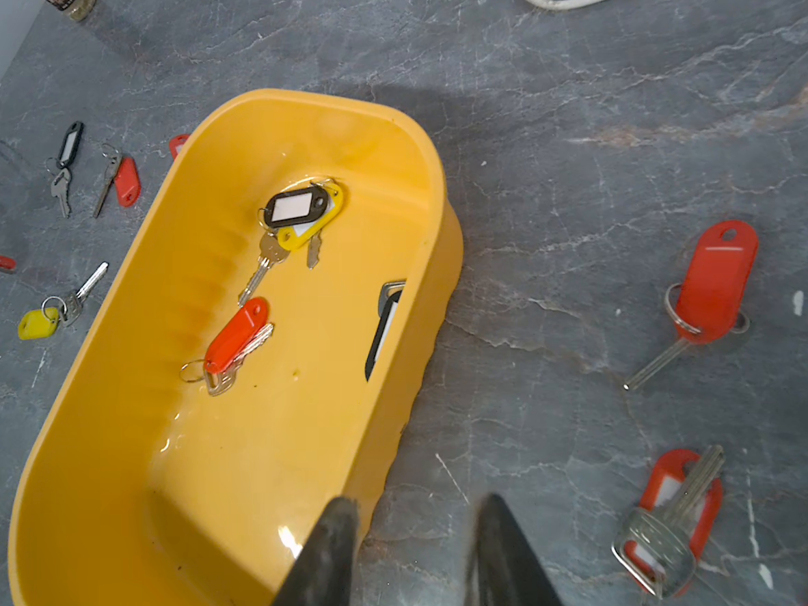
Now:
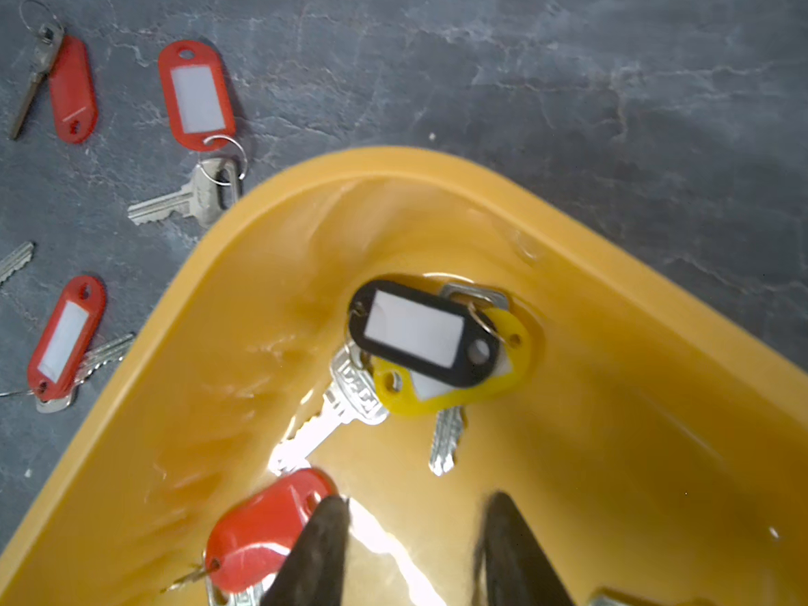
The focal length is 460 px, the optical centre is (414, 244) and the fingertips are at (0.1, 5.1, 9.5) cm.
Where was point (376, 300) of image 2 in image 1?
[276, 203]
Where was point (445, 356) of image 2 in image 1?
[305, 211]
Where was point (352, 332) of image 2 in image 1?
[266, 222]
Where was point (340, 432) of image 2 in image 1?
[267, 273]
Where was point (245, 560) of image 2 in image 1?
[224, 354]
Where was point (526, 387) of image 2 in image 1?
[343, 213]
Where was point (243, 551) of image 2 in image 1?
[222, 350]
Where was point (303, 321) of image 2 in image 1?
[240, 221]
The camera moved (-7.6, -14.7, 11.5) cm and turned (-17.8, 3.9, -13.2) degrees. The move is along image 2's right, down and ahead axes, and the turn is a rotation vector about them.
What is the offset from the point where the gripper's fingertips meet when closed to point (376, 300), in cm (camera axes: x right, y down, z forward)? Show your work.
Same point in image 1: (276, 203)
Lens distortion: small
With the camera's turn undone = (276, 203) rotated by (17.8, -3.9, 13.2) degrees = (259, 9)
Parallax in y = 9 - 300 = -291 px
Pixels from centre = 9 - 244 = -235 px
Depth = (focal length * move down - pixels from centre * move ahead) / parallax = (460 * (-14.7) - (-235) * 11.5) / (-291) = (-6762 - (-2702.5)) / (-291) = -4059.5 / (-291) = 14.0 cm
Right of the camera = (x - centre x) * depth / focal length = (376 - 414) * 14.0 / 460 = -1.2 cm
Down from the camera = (y - centre y) * depth / focal length = (300 - 244) * 14.0 / 460 = 1.7 cm
From the fingertips = (right, down, depth) - fingertips = (-1.2, 1.7, 14.0) - (0.1, 5.1, 9.5) = (-1.3, -3.4, 4.5) cm
Between the fingers? no
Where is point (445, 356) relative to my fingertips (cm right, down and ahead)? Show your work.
Same point in image 1: (305, 211)
Lens distortion: small
With the camera's turn undone = (305, 211) rotated by (17.8, -3.9, 13.2) degrees = (290, 27)
Parallax in y = 27 - 356 = -329 px
Pixels from centre = 27 - 244 = -217 px
Depth = (focal length * move down - pixels from centre * move ahead) / parallax = (460 * (-14.7) - (-217) * 11.5) / (-329) = (-6762 - (-2495.5)) / (-329) = -4266.5 / (-329) = 13.0 cm
Right of the camera = (x - centre x) * depth / focal length = (445 - 414) * 13.0 / 460 = 0.9 cm
Down from the camera = (y - centre y) * depth / focal length = (356 - 244) * 13.0 / 460 = 3.2 cm
From the fingertips = (right, down, depth) - fingertips = (0.9, 3.2, 13.0) - (0.1, 5.1, 9.5) = (0.8, -1.9, 3.5) cm
Between the fingers? no
